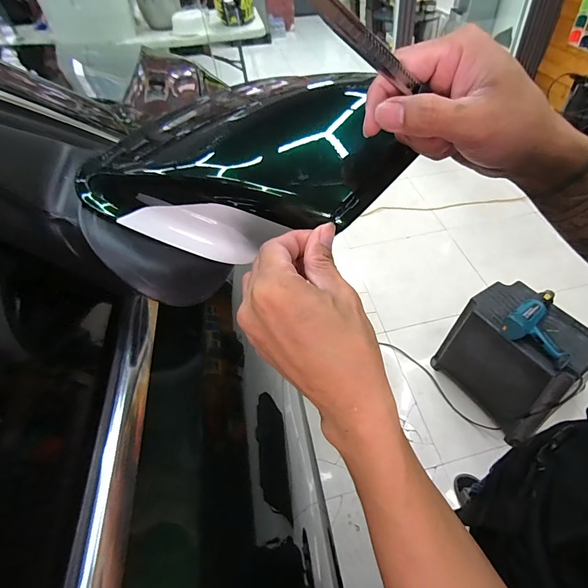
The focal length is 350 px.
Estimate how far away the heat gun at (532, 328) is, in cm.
104.8
